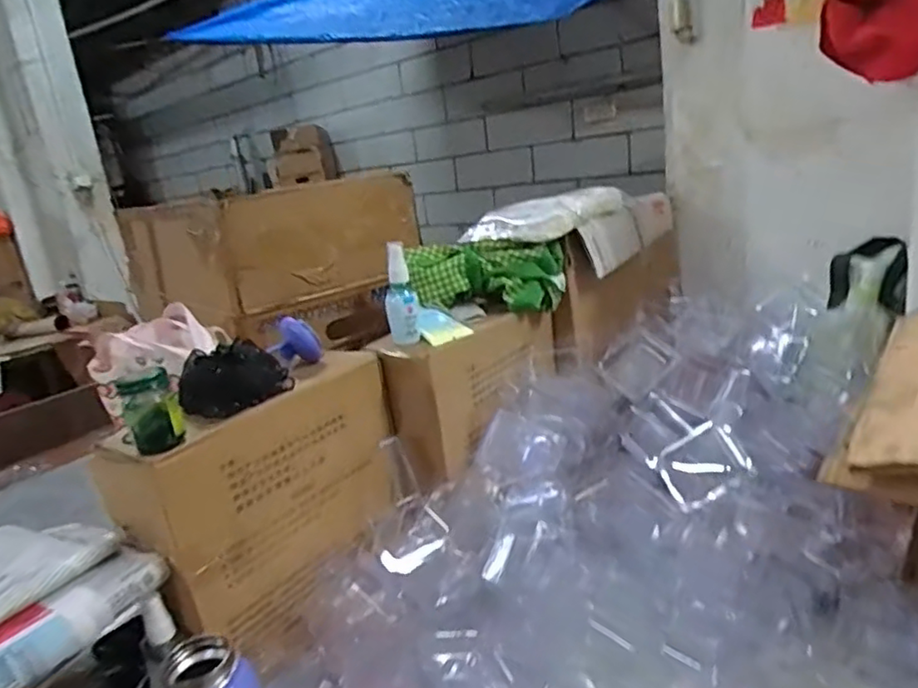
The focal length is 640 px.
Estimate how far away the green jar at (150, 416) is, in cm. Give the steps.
Edge pixels: (145, 369), (164, 453)
Real size ≈ 7.4 cm
Apparent size = sqrt((164 - 145)^2 + (453 - 369)^2) = 86 px
Depth = focal length * real size / apparent size = 640 * 7.4 / 86 = 55.1 cm
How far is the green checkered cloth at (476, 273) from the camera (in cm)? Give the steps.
Edge pixels: (410, 277), (565, 277)
Real size ≈ 20.8 cm
Apparent size = 565 - 410 = 155 px
Depth = focal length * real size / apparent size = 640 * 20.8 / 155 = 85.9 cm
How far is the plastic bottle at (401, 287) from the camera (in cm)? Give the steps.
Edge pixels: (400, 242), (402, 345)
Real size ≈ 12.3 cm
Apparent size = sqrt((402 - 400)^2 + (345 - 242)^2) = 103 px
Depth = focal length * real size / apparent size = 640 * 12.3 / 103 = 76.4 cm
